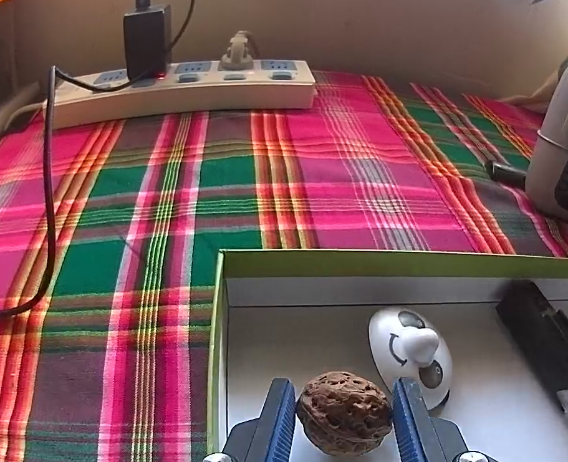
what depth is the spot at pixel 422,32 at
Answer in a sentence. The spot at pixel 422,32 appears at a camera distance of 17 inches.
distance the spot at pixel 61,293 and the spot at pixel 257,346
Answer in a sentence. Going straight from the spot at pixel 61,293 to the spot at pixel 257,346 covers 4 inches.
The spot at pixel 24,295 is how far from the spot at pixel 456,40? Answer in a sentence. A string stretched from the spot at pixel 456,40 to the spot at pixel 24,295 would measure 21 inches.
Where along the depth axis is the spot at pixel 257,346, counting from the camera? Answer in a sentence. The camera is separated from the spot at pixel 257,346 by 6 inches.
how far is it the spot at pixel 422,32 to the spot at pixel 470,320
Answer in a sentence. A straight line from the spot at pixel 422,32 to the spot at pixel 470,320 would be 16 inches long.
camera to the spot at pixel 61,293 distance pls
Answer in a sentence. The spot at pixel 61,293 is at a depth of 7 inches.
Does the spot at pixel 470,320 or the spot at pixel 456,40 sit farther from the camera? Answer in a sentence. Of the spot at pixel 470,320 and the spot at pixel 456,40, the more distant from the viewpoint is the spot at pixel 456,40.
